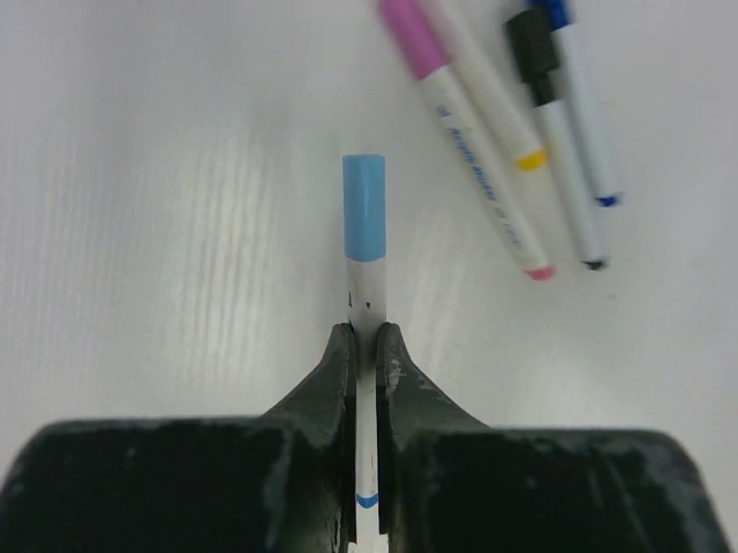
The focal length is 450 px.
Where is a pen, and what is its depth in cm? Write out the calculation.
Position in the image: (427, 58)
Opposite edges: (455, 144), (483, 129)
Span in pixels = sqrt((483 - 455)^2 + (144 - 129)^2) = 32 px
Actual span: about 1.2 cm
Depth = focal length * actual span / span in pixels = 450 * 1.2 / 32 = 16.9 cm
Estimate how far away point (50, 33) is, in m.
0.152
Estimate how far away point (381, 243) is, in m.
0.134
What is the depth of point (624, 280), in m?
0.196
